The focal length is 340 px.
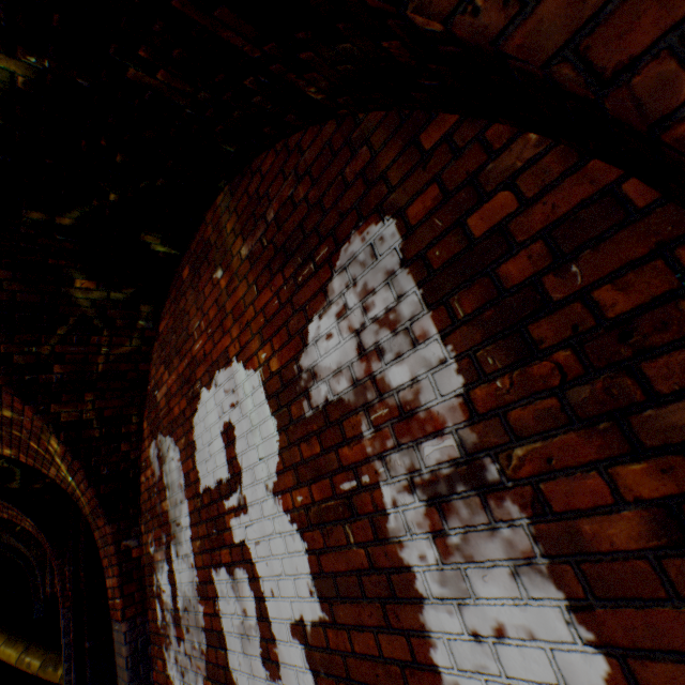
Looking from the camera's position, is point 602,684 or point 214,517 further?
point 214,517

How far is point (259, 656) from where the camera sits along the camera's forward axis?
1.80m

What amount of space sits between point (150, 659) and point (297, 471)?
3.09 m

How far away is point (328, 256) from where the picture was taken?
148 centimetres

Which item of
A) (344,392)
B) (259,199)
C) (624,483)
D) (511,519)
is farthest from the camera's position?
(259,199)

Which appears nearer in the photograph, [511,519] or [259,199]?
[511,519]

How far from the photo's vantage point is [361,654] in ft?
4.22

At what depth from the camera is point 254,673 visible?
1834mm

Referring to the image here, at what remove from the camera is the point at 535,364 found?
2.89 ft

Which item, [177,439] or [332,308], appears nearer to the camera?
[332,308]

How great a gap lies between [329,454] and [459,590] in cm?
65

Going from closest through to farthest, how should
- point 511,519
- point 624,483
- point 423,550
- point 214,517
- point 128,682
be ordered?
point 624,483 → point 511,519 → point 423,550 → point 214,517 → point 128,682

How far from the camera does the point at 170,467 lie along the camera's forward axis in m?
2.87

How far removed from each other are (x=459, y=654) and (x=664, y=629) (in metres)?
0.55

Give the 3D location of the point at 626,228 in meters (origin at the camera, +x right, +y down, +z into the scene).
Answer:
(0.63, -0.25, 0.76)

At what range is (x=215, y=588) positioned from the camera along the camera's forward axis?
2.20 metres

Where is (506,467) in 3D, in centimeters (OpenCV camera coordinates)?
(44, 34, 93)

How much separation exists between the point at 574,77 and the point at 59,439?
402cm

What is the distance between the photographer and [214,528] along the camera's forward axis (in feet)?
7.31

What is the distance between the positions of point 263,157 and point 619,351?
1.86 metres

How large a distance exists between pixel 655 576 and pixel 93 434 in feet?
12.8

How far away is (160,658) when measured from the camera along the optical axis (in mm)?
2947

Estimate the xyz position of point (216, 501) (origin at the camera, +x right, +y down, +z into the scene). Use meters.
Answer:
(-0.81, 1.03, 2.21)
